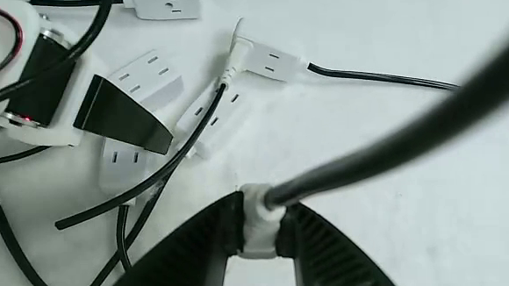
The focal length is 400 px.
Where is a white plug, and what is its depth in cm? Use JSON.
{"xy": [254, 232], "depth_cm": 12.3}
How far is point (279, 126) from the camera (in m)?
0.277
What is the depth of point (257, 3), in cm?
33.1
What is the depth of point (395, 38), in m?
0.329
